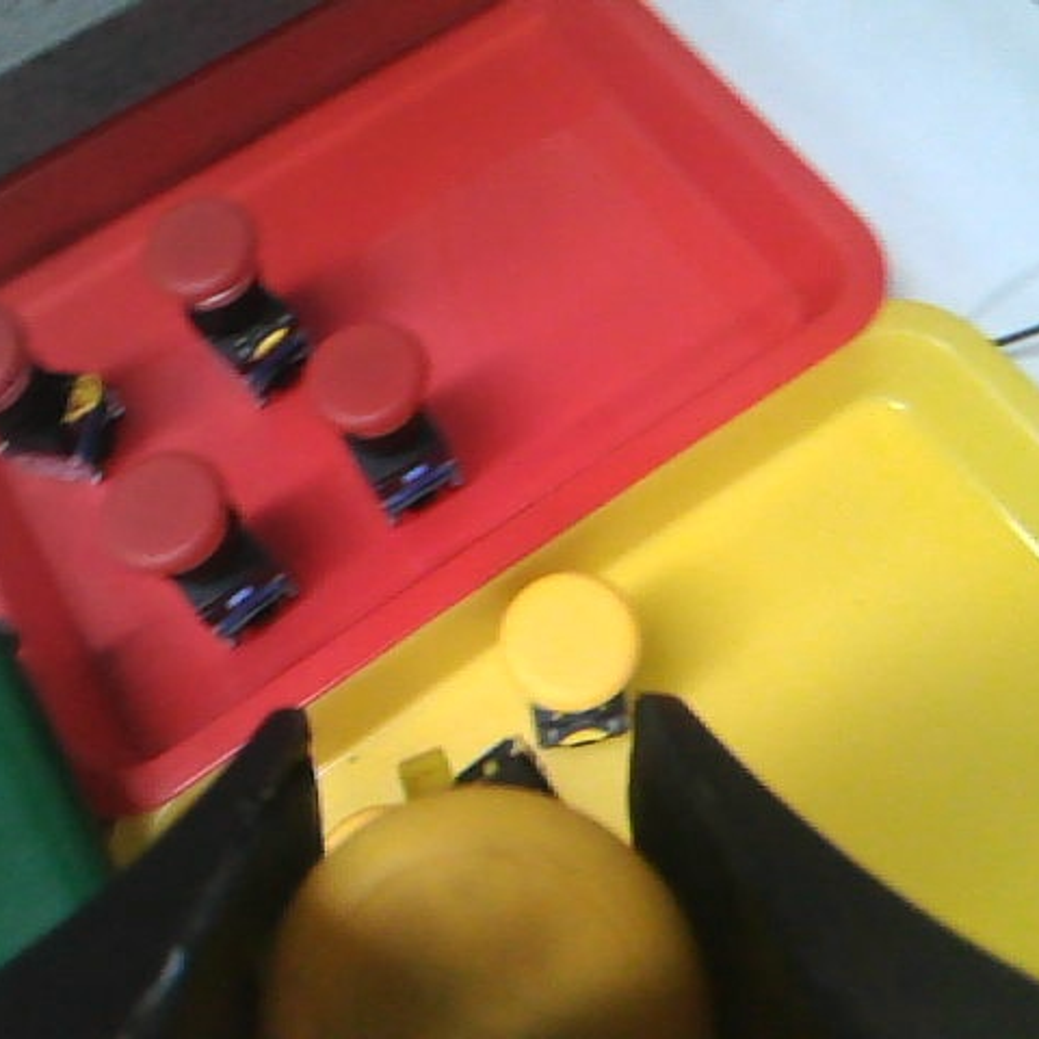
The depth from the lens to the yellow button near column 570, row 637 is 11 in.
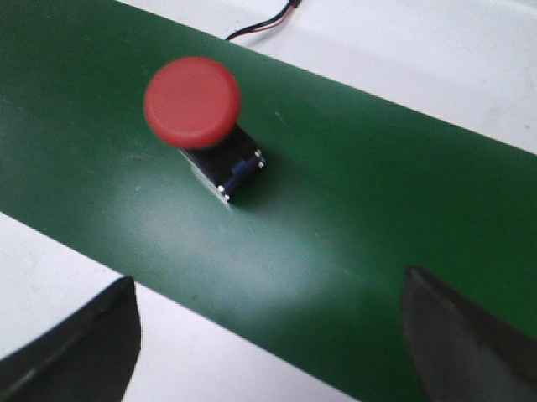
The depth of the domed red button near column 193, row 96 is 6 in.
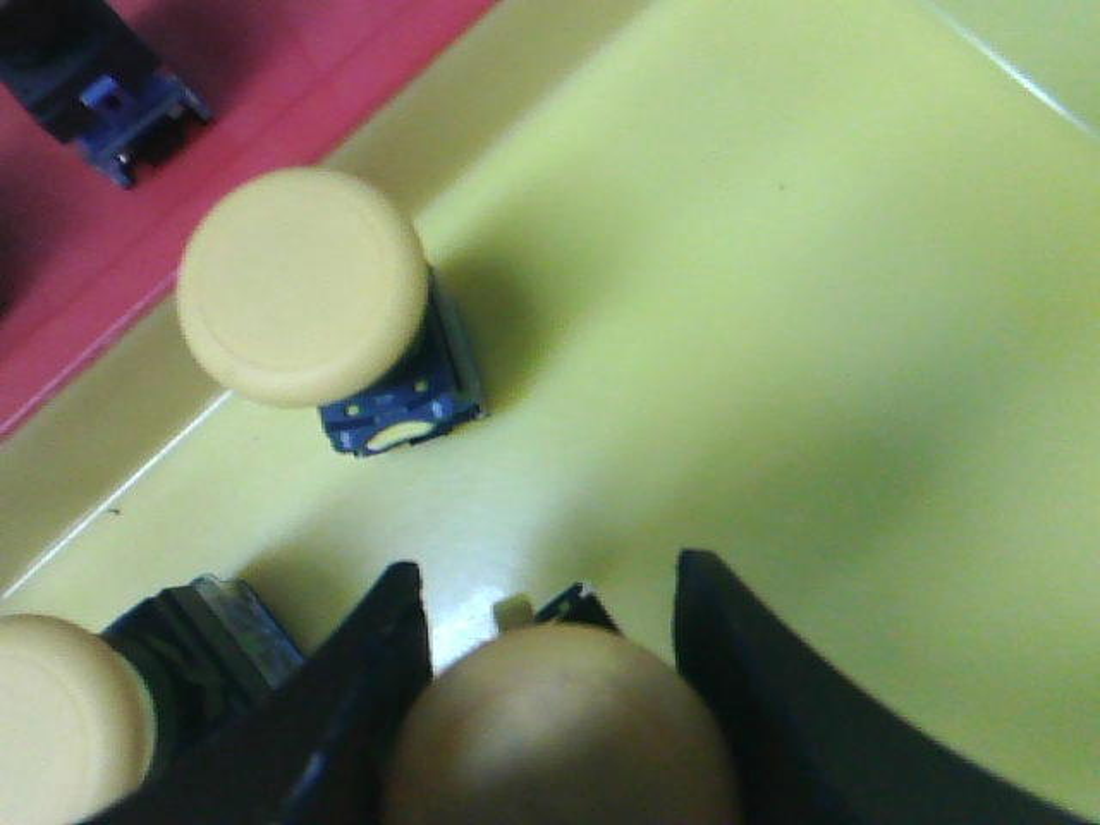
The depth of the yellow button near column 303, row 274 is 5 in.
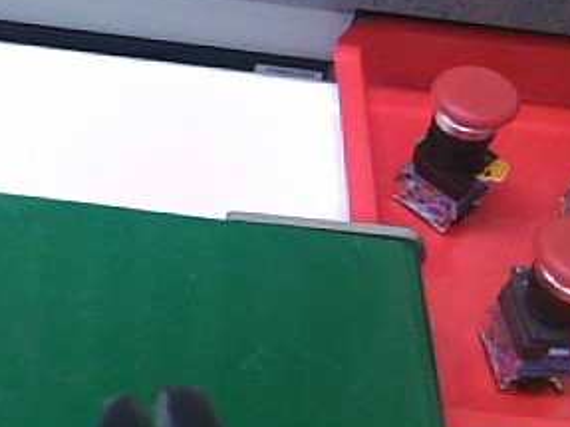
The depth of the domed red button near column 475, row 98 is 17 in.
